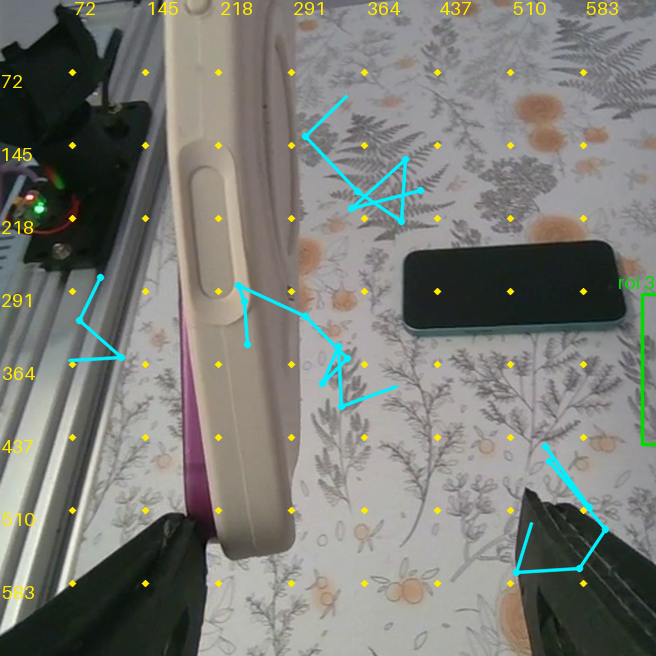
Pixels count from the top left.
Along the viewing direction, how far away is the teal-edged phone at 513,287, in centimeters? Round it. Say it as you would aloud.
Forty centimetres
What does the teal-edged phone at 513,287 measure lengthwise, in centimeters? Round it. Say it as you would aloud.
Fifteen centimetres
